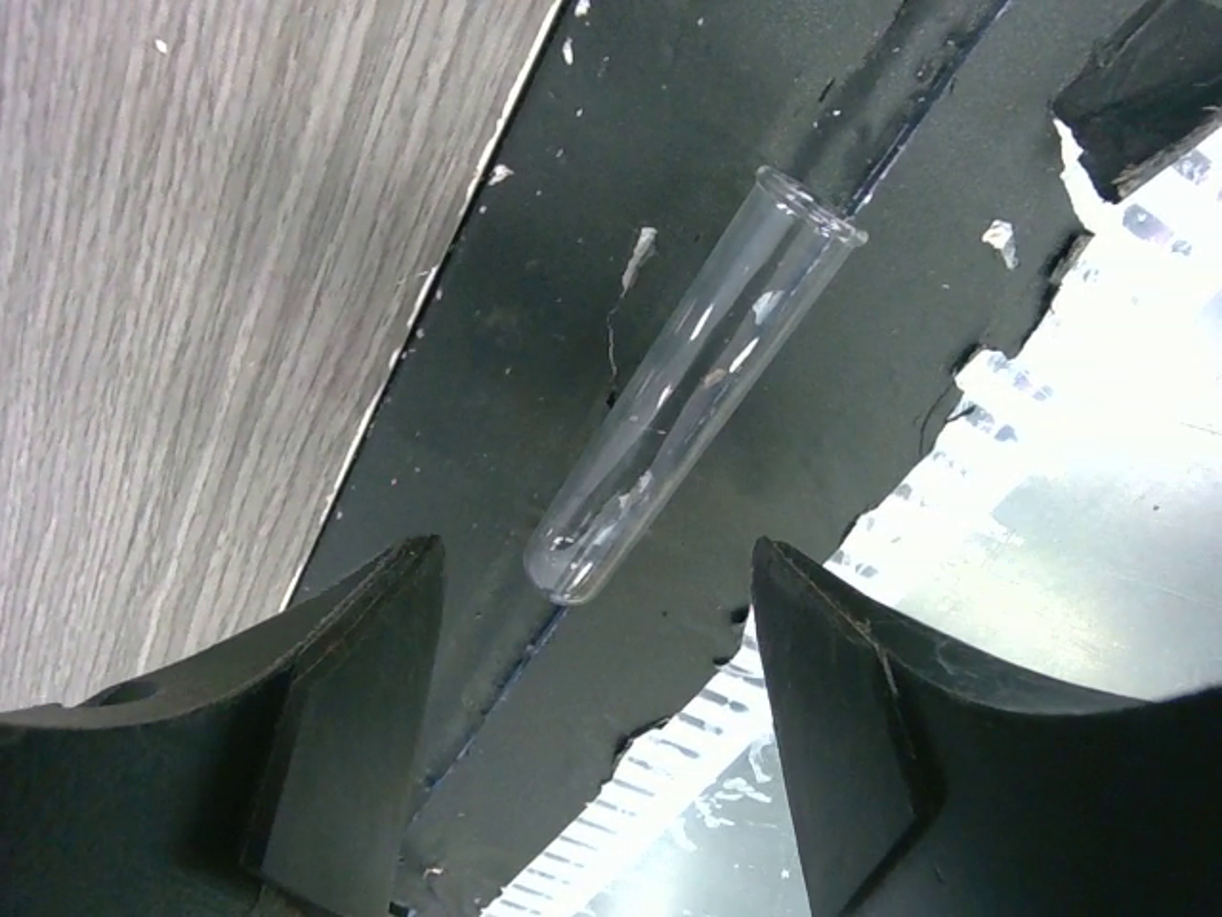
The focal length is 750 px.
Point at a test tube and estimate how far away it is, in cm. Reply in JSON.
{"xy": [783, 247], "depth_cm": 14.0}
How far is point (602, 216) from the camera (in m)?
0.14
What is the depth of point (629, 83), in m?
0.13
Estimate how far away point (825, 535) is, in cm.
17.2
